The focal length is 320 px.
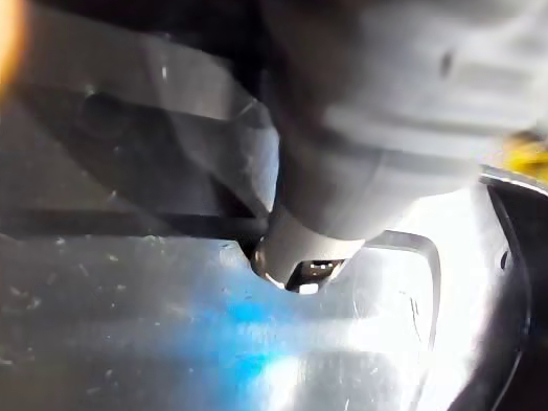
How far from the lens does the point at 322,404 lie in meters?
0.123

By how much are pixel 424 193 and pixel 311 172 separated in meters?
0.026

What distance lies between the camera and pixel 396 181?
0.218 ft

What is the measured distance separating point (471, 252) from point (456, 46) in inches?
5.78

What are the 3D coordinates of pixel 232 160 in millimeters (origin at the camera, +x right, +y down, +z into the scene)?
(-14, -16, 110)

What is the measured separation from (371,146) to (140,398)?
102 millimetres

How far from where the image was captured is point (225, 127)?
10.9cm

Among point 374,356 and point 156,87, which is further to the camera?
point 374,356

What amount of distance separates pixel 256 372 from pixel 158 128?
9.1cm

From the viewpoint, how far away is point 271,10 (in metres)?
0.061

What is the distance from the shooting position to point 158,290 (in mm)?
101

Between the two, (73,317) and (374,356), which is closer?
(73,317)

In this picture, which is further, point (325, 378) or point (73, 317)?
point (325, 378)

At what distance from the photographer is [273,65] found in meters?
0.067

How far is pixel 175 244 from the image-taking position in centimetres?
10.3

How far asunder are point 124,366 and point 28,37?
0.326ft

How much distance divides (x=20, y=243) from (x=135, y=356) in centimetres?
4.7

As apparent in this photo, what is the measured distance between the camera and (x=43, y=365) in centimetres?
9.0

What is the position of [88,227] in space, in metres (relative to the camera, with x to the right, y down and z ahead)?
(-0.055, 0.007, 0.094)

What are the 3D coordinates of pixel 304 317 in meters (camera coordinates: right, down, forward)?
(0.012, 0.043, 0.120)

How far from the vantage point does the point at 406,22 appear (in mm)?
48
